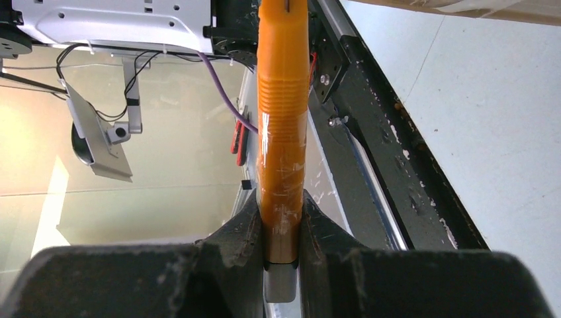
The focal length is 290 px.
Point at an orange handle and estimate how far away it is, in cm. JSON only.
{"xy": [283, 52], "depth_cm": 8.5}
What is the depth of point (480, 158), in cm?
19.0
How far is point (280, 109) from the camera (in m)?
0.090
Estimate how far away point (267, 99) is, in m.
0.090
